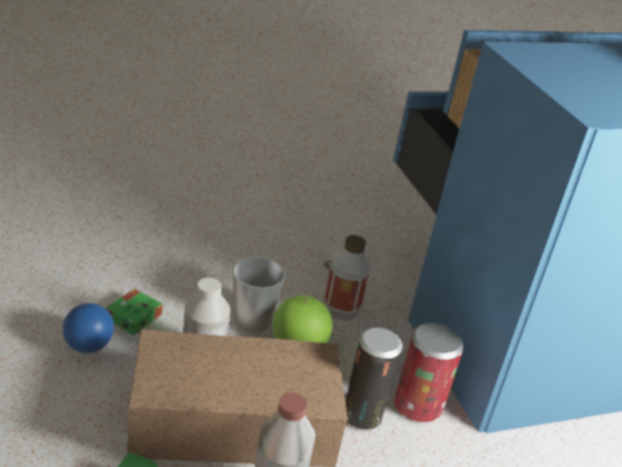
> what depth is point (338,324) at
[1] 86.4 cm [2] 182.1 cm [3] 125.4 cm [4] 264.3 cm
[3] 125.4 cm
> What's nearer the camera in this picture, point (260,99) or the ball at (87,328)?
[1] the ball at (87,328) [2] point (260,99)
[1] the ball at (87,328)
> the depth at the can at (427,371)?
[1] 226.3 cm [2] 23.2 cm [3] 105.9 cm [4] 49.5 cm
[3] 105.9 cm
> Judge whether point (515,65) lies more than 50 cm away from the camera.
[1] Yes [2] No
[1] Yes
